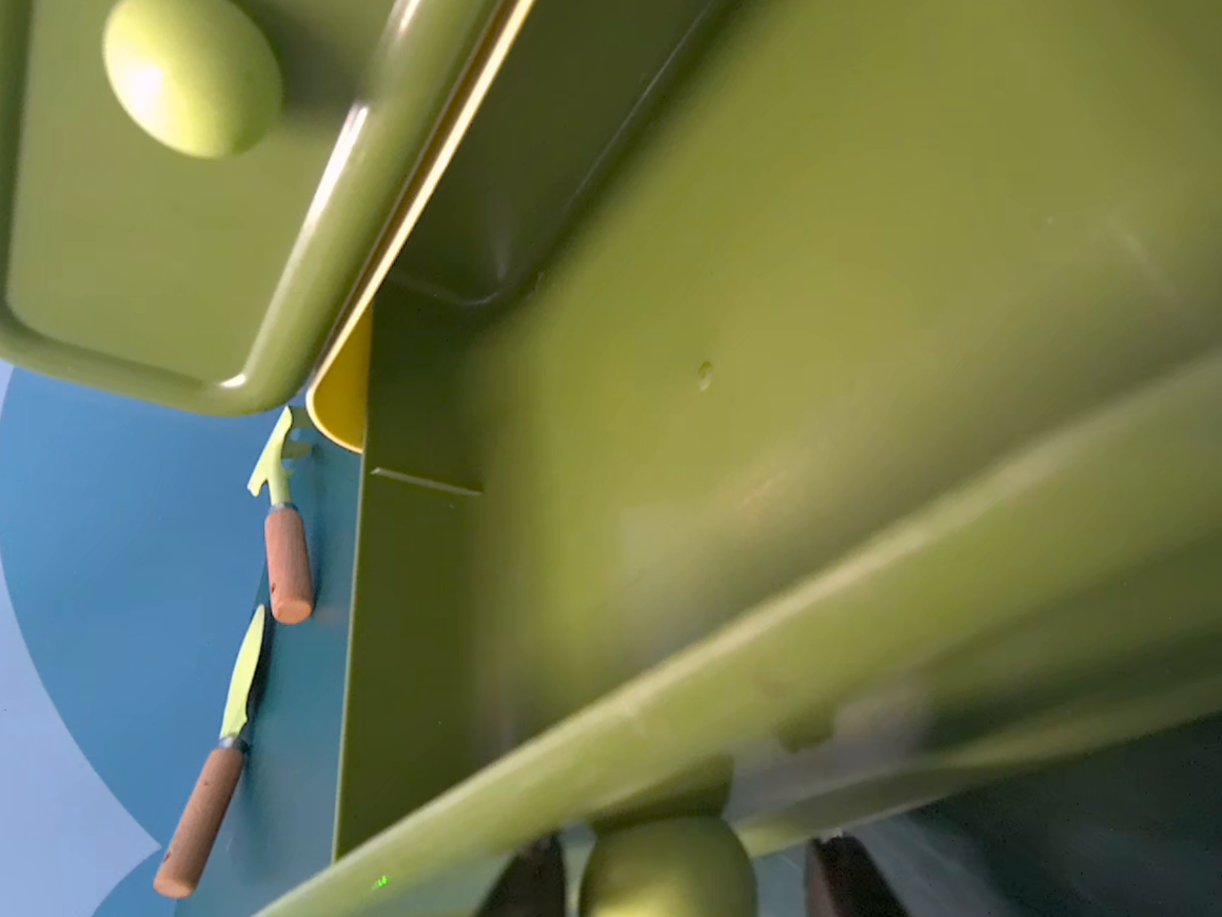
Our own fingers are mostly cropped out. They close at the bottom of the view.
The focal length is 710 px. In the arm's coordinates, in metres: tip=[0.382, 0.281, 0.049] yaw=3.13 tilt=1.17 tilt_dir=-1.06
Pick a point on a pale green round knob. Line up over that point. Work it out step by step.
Pale green round knob: at (195, 73)
Spot straight below the gripper: (670, 898)
Error right in the image ≈ -0.016 m
Error up in the image ≈ 0.101 m
Image right, in the arm's axes = (cos(yaw), sin(yaw)) = (cos(3.13), sin(3.13)) = (-1.000, 0.012)
Image up, in the arm's axes = (-sin(yaw), cos(yaw)) = (-0.012, -1.000)
Move = error right × image right + error up × image up = -0.016 × (-1.000, 0.012) + 0.101 × (-0.012, -1.000) = (0.015, -0.101) m
New position = tip + move = (0.382, 0.281) + (0.015, -0.101) = (0.397, 0.180) m
Length of the move = √(0.015² + (-0.101)²) = 0.102 m
Lined up already (within 0.02 m)? 0.102 ≥ 0.02, so no
